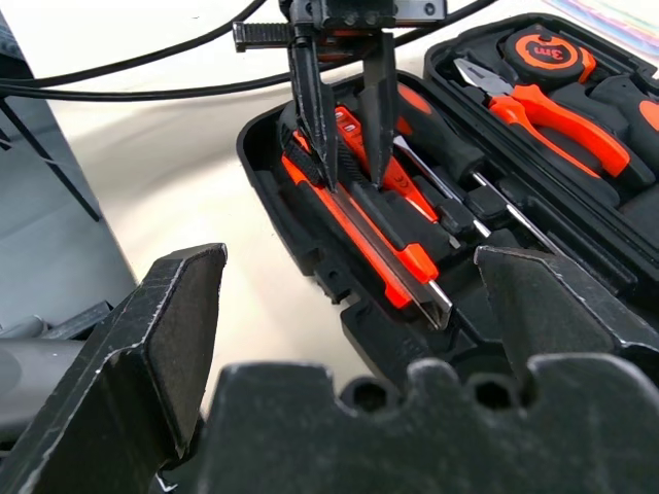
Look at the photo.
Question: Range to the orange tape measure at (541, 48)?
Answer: The depth is 27.5 centimetres.

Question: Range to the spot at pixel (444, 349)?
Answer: The depth is 17.7 centimetres.

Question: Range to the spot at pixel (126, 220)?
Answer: The depth is 23.3 centimetres.

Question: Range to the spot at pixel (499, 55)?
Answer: The depth is 27.9 centimetres.

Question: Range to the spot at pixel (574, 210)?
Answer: The depth is 20.2 centimetres.

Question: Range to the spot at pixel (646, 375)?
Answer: The depth is 5.8 centimetres.

